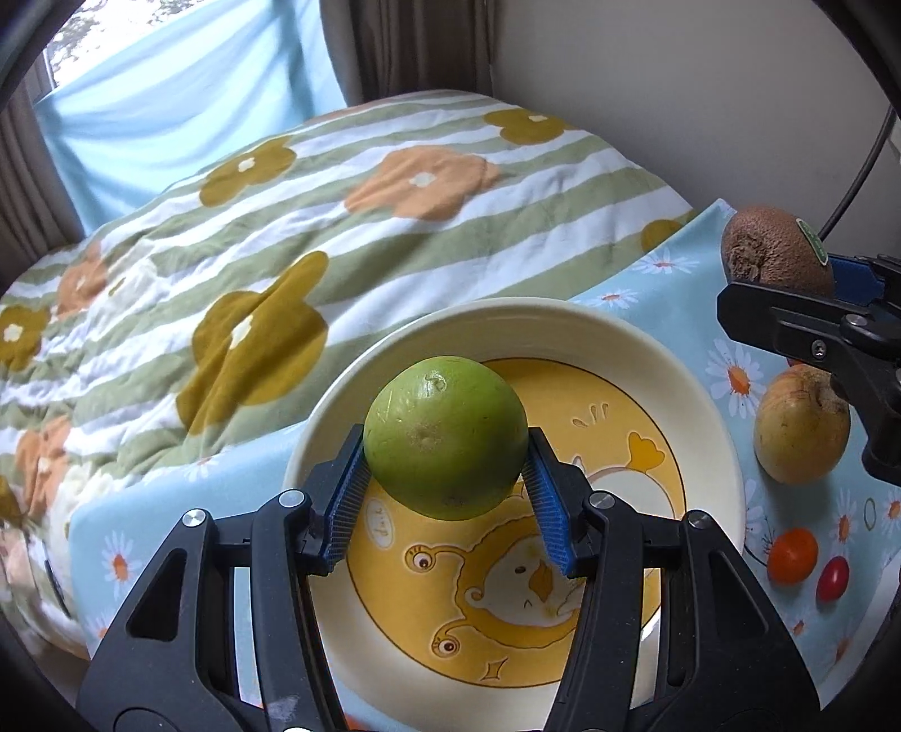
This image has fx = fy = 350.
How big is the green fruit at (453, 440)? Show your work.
Real size ≈ 5.0 cm
Endpoints: (373, 400), (519, 473)
Size in the image = sqrt((519 - 373)^2 + (473 - 400)^2) = 163 px
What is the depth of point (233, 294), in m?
0.463
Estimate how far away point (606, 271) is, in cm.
44.9
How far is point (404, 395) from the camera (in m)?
0.100
